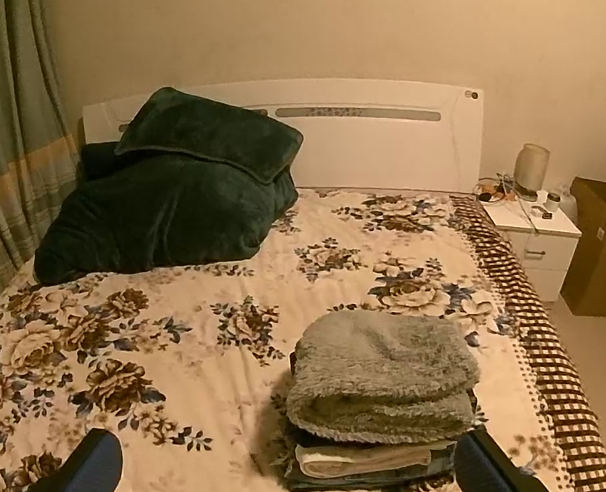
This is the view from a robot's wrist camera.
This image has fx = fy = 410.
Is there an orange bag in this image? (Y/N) N
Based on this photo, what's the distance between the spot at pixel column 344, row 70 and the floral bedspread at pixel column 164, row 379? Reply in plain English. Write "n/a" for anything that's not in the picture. Estimated: 140 centimeters.
